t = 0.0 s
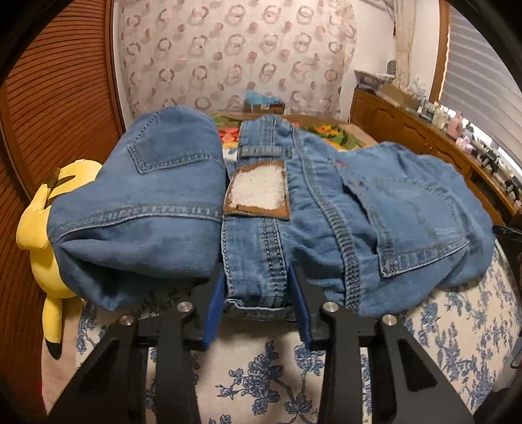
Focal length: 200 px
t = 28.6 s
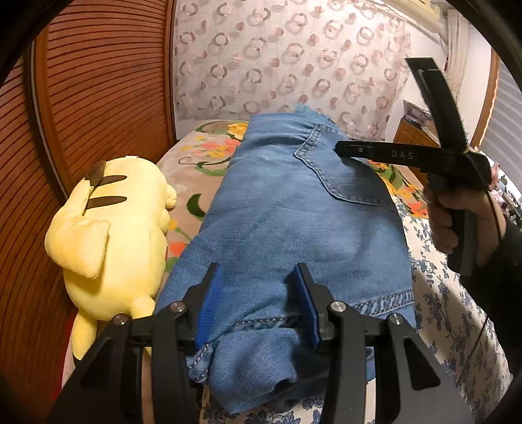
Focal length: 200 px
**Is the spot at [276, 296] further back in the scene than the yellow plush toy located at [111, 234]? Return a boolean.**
false

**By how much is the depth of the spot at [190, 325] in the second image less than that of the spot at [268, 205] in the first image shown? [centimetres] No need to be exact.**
8 cm

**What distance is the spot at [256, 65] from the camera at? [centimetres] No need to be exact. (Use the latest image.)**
approximately 139 cm

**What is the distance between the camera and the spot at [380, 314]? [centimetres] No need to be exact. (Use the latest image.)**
approximately 9 cm

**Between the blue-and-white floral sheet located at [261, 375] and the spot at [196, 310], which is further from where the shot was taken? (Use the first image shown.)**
the blue-and-white floral sheet located at [261, 375]

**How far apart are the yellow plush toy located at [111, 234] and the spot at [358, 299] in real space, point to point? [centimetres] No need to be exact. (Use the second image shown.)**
approximately 35 cm

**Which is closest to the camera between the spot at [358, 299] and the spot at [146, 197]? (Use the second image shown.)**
the spot at [358, 299]

